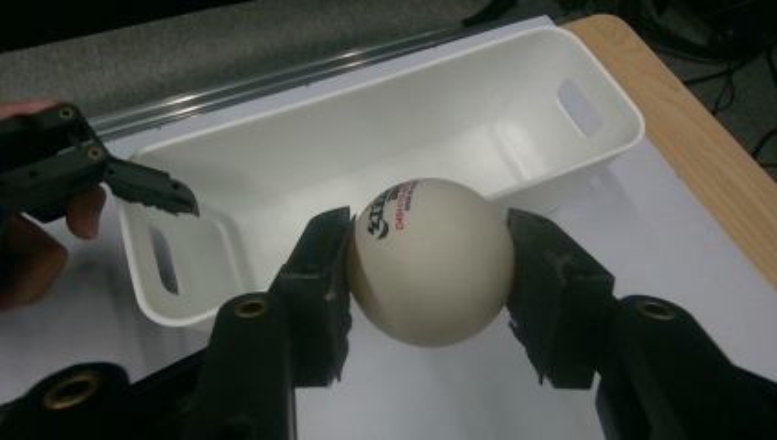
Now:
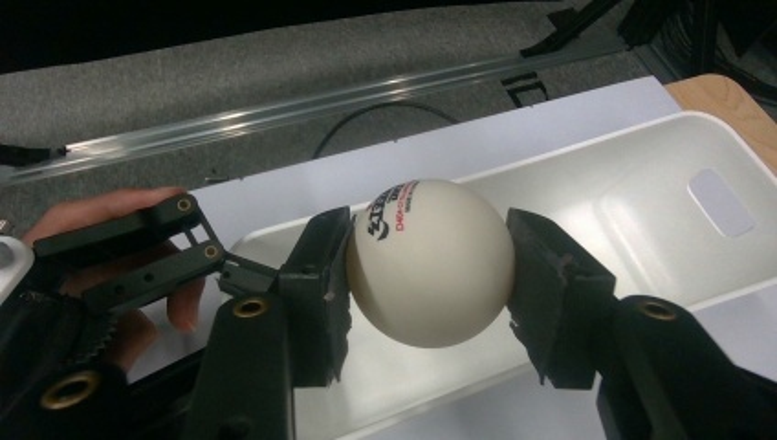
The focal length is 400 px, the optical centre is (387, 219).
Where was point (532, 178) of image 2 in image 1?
[413, 94]
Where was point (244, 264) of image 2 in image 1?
[131, 166]
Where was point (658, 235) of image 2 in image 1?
[543, 149]
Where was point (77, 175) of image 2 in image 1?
hidden
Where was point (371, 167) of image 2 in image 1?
[285, 110]
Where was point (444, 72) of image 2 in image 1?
[389, 45]
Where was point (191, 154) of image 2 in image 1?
hidden
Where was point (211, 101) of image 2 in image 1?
[155, 87]
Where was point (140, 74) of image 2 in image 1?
[75, 63]
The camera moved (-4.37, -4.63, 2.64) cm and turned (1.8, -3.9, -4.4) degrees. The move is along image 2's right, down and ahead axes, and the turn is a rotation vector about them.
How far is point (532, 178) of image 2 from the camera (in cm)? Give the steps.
In image 1: (413, 94)
Lens distortion: small
With the camera's turn undone = (413, 94) rotated by (-1.8, 3.9, 4.4) degrees = (449, 110)
Disparity in x = 449 - 532 = -83 px
Pixels from centre = 449 - 387 = 62 px
Depth = (focal length * move right - pixels from centre * move ahead) / disparity = (400 * (-4.37) - 62 * 2.64) / (-83) = (-1748 - 163.68) / (-83) = -1911.68 / (-83) = 23.0 cm
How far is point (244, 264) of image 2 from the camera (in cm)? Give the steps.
In image 1: (131, 166)
Lens distortion: small
With the camera's turn undone = (131, 166) rotated by (-1.8, 3.9, 4.4) degrees = (173, 163)
Disparity in y = 163 - 264 = -101 px
Pixels from centre = 163 - 219 = -56 px
Depth = (focal length * move down - pixels from centre * move ahead) / disparity = (400 * (-4.63) - (-56) * 2.64) / (-101) = (-1852 - (-147.84)) / (-101) = -1704.16 / (-101) = 16.9 cm
